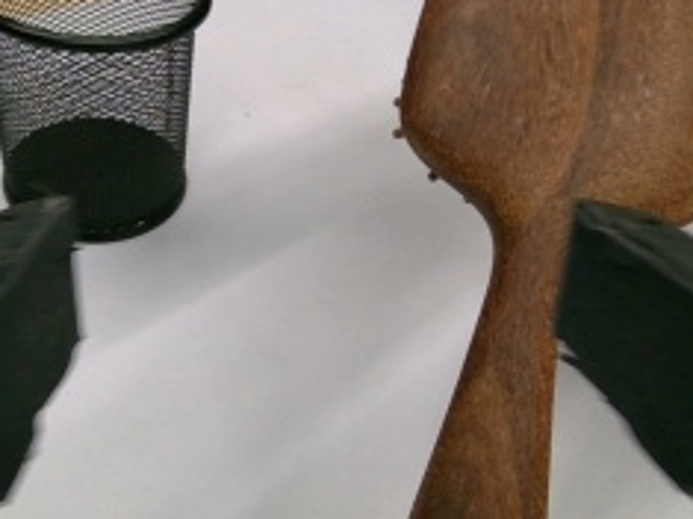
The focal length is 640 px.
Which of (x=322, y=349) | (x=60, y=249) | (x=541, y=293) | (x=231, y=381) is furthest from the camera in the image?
(x=322, y=349)

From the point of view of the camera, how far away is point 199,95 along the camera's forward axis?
355 millimetres

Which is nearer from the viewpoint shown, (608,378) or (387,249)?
(608,378)

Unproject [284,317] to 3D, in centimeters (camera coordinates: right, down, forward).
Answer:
(-2.6, 2.4, 26.7)

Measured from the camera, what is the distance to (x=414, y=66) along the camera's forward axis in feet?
0.555

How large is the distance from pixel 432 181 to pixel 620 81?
192 millimetres

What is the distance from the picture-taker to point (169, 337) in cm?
24.5

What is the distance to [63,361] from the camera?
0.091 meters

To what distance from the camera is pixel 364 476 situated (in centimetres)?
22.9

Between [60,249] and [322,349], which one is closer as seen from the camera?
[60,249]

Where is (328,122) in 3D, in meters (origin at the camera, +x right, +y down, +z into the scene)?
(-0.011, -0.079, 0.367)

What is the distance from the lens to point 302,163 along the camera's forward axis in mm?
337

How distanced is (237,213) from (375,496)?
5.60 inches

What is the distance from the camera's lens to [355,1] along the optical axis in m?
0.482

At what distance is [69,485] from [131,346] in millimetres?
56

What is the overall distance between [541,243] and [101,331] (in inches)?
6.55

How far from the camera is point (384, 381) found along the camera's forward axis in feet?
0.847

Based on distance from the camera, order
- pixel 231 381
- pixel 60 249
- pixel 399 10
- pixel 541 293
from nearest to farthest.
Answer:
pixel 60 249 → pixel 541 293 → pixel 231 381 → pixel 399 10

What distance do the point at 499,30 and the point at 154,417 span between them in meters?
0.166

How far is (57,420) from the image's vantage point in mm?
212

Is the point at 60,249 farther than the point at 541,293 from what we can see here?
No

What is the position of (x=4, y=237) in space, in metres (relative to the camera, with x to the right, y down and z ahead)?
(-0.047, -0.003, 0.082)

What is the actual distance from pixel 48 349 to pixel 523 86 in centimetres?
12.6
